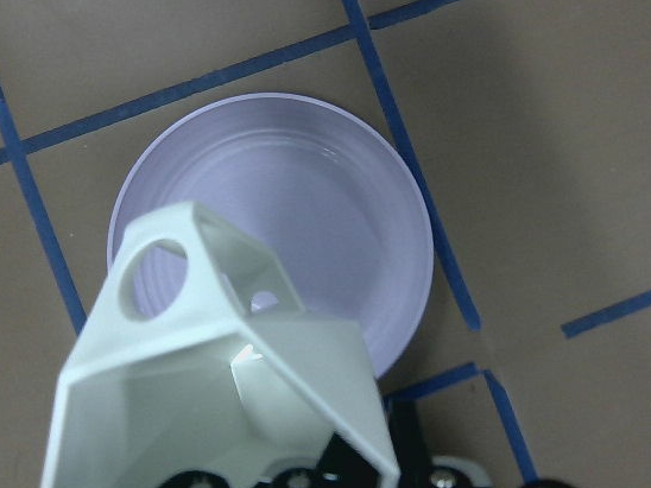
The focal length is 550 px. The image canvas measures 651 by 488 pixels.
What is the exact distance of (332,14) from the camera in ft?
1.18

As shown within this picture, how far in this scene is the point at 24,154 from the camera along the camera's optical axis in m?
0.35

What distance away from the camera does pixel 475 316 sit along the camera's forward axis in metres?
0.37

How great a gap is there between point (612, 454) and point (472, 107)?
0.25 metres

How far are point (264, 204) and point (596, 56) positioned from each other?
0.812ft

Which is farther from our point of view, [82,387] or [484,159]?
[484,159]

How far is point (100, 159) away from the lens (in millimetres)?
355

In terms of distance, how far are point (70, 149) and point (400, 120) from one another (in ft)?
0.70

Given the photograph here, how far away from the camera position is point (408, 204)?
0.35m

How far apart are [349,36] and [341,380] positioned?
0.27 metres

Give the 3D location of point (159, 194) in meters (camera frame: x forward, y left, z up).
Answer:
(0.347, 0.104, 0.031)

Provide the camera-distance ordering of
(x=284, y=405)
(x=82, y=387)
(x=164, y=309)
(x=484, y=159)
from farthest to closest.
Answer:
(x=484, y=159)
(x=164, y=309)
(x=284, y=405)
(x=82, y=387)

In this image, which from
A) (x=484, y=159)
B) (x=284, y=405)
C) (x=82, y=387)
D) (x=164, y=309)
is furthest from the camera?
(x=484, y=159)

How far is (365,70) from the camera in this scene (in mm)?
360

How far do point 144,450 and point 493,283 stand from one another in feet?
0.84

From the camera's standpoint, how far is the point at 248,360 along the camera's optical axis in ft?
0.92

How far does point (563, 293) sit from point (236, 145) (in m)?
0.24

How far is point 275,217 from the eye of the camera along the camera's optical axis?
357mm

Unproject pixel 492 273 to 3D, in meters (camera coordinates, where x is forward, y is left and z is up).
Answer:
(0.366, -0.112, -0.020)

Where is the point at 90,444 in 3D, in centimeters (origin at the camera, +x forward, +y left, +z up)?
(15.4, 6.5, -5.5)

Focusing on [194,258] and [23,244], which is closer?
[194,258]

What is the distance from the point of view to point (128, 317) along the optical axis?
0.16 m

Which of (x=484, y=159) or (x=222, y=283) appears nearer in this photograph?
(x=222, y=283)
